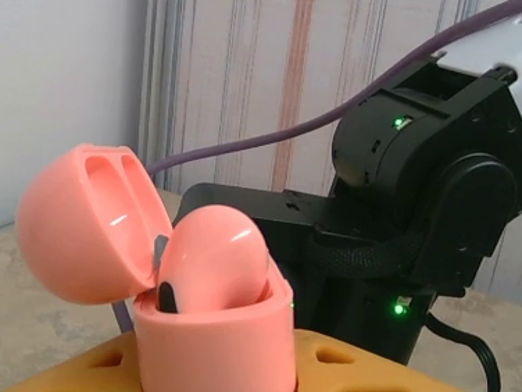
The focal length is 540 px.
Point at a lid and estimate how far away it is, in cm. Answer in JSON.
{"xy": [92, 218], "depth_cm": 7.5}
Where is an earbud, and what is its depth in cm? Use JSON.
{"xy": [215, 257], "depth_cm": 7.4}
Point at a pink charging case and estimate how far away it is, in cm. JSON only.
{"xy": [215, 362], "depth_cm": 6.6}
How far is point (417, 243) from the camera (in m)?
0.216
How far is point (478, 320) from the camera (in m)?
0.612
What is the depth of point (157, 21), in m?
0.924
